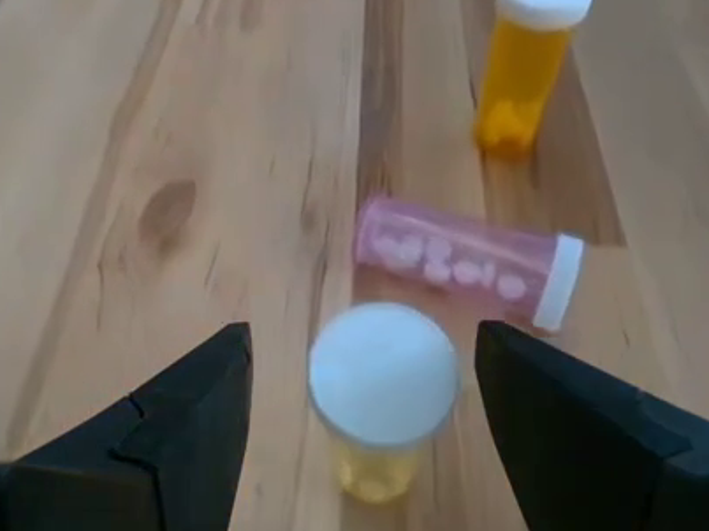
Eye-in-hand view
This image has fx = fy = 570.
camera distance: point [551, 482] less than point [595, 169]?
Yep.

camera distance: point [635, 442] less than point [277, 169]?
Yep.

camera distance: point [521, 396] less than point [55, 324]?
Yep.

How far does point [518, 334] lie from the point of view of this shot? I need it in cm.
10.1

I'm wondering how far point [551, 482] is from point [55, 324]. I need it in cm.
14.8

